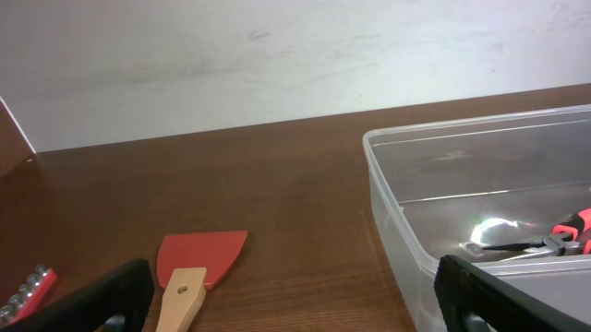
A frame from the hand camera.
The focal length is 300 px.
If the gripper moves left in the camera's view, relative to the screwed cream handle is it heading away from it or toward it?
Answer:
toward it
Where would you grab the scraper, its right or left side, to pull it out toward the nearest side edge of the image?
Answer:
left
